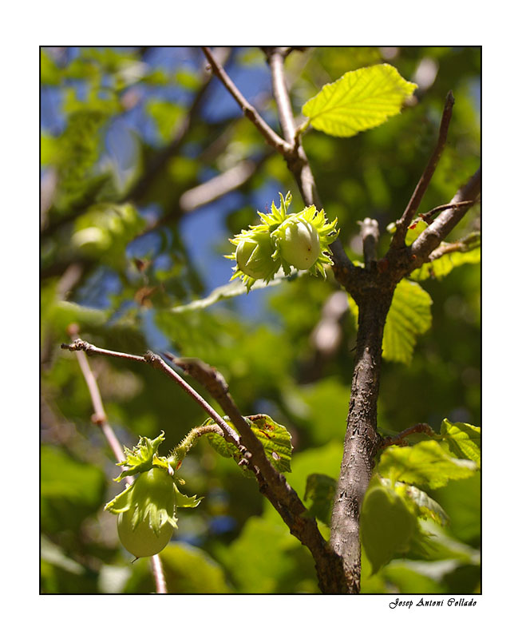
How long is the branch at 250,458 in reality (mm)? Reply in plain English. Lengthwise, the branch at 250,458 comes in at around 109 millimeters.
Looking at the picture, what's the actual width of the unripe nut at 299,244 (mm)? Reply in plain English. Width-wise, the unripe nut at 299,244 comes in at 16 millimeters.
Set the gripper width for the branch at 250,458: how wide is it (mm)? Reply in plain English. The real width of the branch at 250,458 is roughly 7 millimeters.
